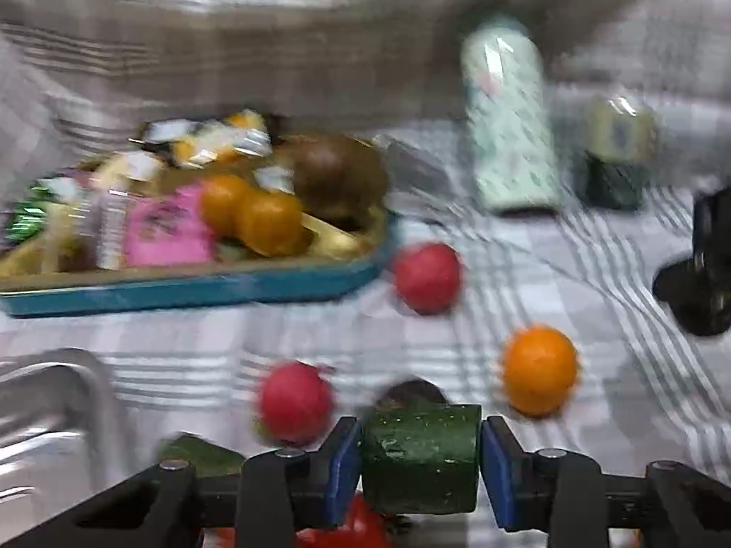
<question>Say someone nudges the steel tray @ <56, 446> straight away from the middle of the picture. Would it slide right or left?</question>
<answer>Left</answer>
<question>Which vertical line of a 3x3 composition grid lies closer to the steel tray @ <56, 446>: left or right?</question>
<answer>Left</answer>
